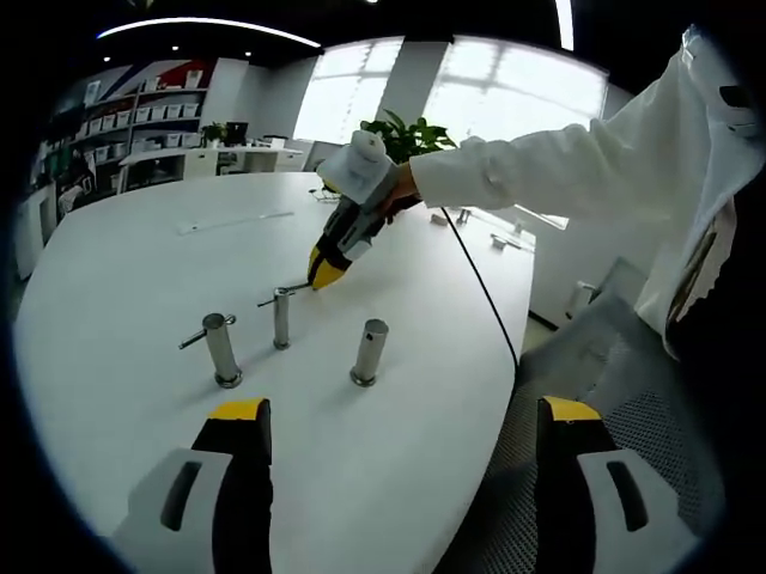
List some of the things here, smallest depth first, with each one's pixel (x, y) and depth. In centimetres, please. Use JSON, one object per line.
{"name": "green potted plant", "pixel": [401, 141], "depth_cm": 78.4}
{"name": "green potted plant", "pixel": [213, 133], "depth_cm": 196.2}
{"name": "black computer monitor", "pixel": [236, 132], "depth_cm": 243.8}

